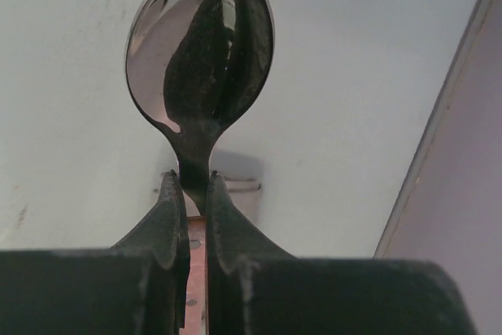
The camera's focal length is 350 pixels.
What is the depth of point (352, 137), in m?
0.312
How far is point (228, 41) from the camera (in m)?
0.112
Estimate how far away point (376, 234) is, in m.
0.331
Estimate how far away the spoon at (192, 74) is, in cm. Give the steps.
Actual size ≈ 4.6 cm
Edges: (127, 44), (252, 102)
Apparent size = √((252 − 127)² + (102 − 44)²) = 138 px
Depth = focal length × actual size ÷ apparent size = 350 × 4.6 ÷ 138 = 11.7 cm
